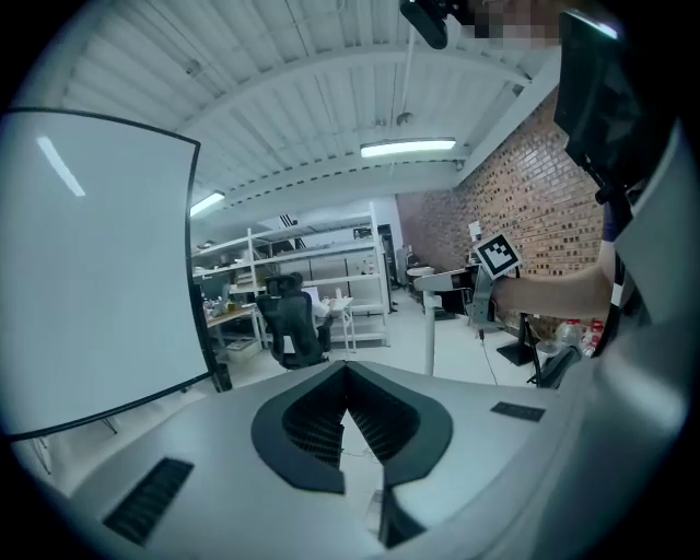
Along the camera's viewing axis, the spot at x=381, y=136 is 188.6 centimeters out.
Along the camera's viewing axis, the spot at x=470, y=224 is 243.4 centimeters out.
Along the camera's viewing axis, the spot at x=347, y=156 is 230.2 centimeters out.
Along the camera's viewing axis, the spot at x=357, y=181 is 274.6 centimeters out.
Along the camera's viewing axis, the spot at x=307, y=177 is 253.9 centimeters out.
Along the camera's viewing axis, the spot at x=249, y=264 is 243.5 centimeters out.
